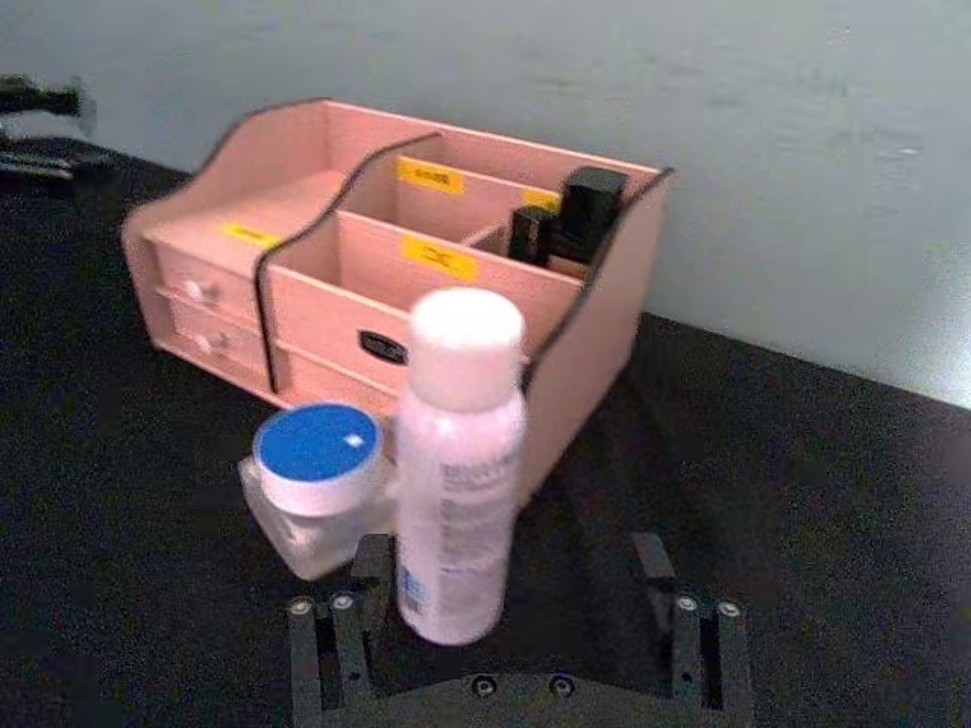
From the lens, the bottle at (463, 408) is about 18.2 centimetres away.
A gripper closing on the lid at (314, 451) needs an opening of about 5.1 centimetres.
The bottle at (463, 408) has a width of 4.0 centimetres.
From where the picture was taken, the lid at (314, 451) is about 25.5 centimetres away.
